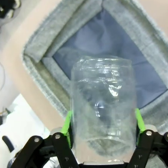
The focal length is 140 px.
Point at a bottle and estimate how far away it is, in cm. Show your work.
Location: (102, 100)
Edges: (71, 109), (134, 110)
Size in the image = sqrt((134 - 71)**2 + (110 - 109)**2) = 63 px
Real size ~ 5.3 cm
Distance = focal length * real size / size in the image = 140 * 5.3 / 63 = 11.8 cm
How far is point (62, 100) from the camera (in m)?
0.278
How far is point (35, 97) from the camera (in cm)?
34.7
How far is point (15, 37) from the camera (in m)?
0.333
